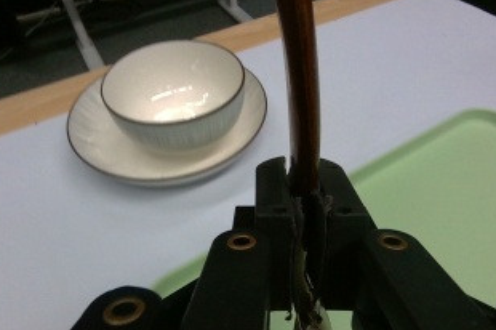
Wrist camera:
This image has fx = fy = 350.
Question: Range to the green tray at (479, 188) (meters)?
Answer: Looks like 0.298 meters.

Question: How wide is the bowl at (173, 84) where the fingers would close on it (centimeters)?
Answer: That'd be about 11.4 centimeters.

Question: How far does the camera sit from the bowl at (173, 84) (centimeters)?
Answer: I'd say 32.8 centimeters.

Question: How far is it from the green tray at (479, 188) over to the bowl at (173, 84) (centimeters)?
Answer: Around 28.9 centimeters, point to point.

